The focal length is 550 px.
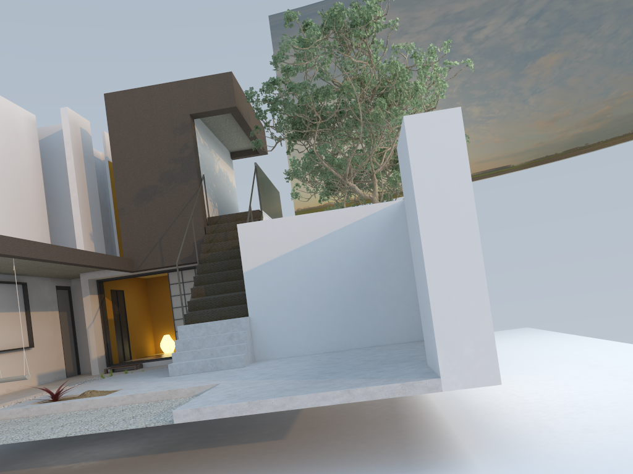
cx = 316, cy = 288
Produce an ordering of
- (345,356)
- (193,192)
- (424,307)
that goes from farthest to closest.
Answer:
(193,192)
(345,356)
(424,307)

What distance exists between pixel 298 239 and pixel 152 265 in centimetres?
391

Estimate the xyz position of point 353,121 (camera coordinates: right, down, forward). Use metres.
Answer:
(0.75, -3.42, 11.13)

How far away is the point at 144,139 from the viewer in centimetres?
1125

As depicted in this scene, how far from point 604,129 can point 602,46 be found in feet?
8.97

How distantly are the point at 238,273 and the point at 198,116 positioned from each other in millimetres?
3815

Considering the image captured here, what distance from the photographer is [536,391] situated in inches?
282

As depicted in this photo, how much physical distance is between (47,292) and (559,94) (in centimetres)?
1751

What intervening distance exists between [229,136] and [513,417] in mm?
9997

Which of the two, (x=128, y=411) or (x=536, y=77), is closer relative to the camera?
(x=128, y=411)

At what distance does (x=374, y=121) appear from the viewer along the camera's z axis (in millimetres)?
10346

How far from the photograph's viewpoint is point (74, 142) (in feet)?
38.9

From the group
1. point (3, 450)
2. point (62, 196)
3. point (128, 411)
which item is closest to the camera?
point (128, 411)

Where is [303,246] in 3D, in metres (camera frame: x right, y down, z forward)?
(-0.21, -0.67, 8.75)

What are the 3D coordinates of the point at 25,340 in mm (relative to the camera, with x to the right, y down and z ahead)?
(-5605, 1013, 10518)

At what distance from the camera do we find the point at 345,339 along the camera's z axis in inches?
341

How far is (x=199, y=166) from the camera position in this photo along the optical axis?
11436 millimetres

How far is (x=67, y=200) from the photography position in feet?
41.2

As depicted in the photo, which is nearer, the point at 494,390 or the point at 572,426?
the point at 572,426

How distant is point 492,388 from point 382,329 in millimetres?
1855

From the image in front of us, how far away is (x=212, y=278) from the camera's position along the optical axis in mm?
9823

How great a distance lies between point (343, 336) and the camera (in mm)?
8667

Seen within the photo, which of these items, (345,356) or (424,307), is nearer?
(424,307)
